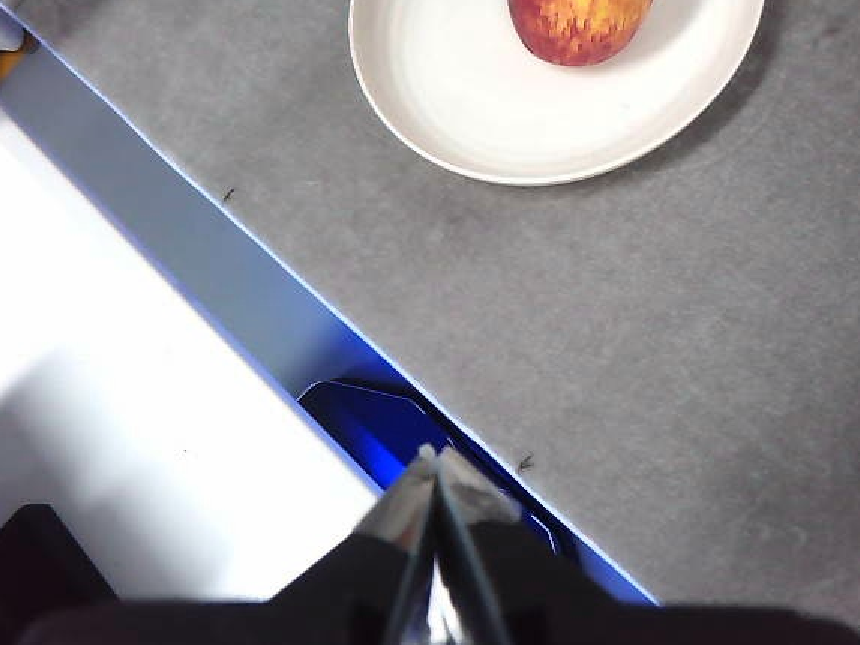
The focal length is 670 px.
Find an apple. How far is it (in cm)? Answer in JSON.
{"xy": [571, 23], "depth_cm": 29.9}
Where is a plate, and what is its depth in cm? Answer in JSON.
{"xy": [448, 72], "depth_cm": 36.0}
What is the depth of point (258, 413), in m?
0.349
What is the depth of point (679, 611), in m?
0.058
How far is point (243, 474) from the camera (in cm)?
34.5
